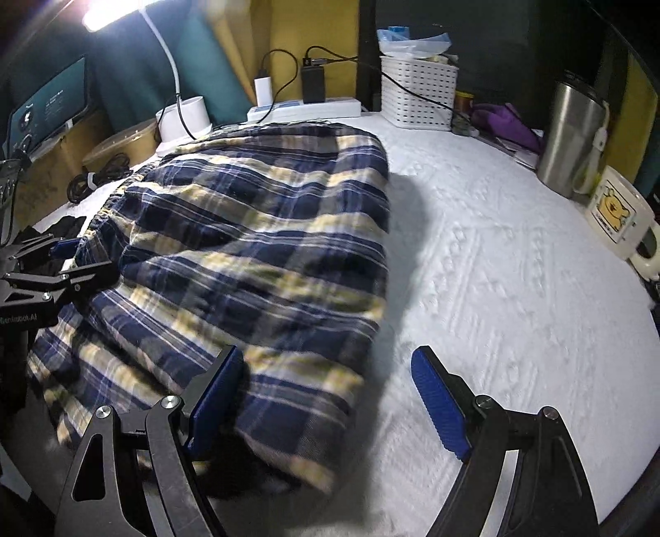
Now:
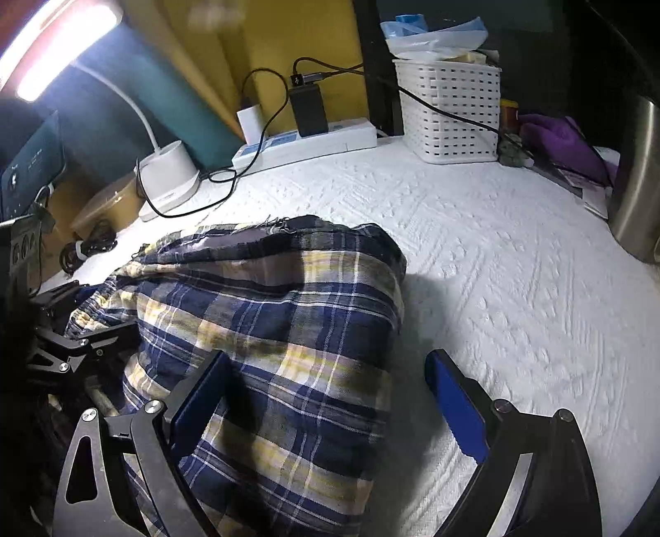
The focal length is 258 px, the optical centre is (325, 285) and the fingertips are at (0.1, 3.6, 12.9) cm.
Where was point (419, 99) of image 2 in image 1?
[396, 83]
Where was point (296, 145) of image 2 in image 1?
[300, 108]
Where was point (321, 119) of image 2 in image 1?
[321, 92]
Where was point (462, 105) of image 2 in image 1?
[426, 90]
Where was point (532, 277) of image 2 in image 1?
[469, 183]
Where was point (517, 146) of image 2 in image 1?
[467, 121]
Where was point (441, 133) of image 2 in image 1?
[409, 107]
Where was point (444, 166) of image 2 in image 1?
[410, 130]
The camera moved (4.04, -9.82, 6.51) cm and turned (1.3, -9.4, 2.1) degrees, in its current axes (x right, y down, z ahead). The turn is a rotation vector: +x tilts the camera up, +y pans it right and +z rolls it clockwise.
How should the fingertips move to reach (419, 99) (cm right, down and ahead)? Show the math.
Match in image 1: (396, 83)
Lens distortion: too large to triangulate
Depth ≈ 17.6 cm
Right of the camera ≈ 8.5 cm
Down from the camera ≈ -16.7 cm
Offset = (right, down, depth) − fingertips = (8.5, -16.7, 17.6) − (0.1, 3.6, 12.9) = (8.4, -20.3, 4.7) cm
Between the fingers? no
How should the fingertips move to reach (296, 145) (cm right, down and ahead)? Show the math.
Match in image 1: (300, 108)
Lens distortion: too large to triangulate
Depth ≈ 27.4 cm
Right of the camera ≈ -3.5 cm
Down from the camera ≈ -16.7 cm
Offset = (right, down, depth) − fingertips = (-3.5, -16.7, 27.4) − (0.1, 3.6, 12.9) = (-3.6, -20.3, 14.5) cm
Between the fingers? no
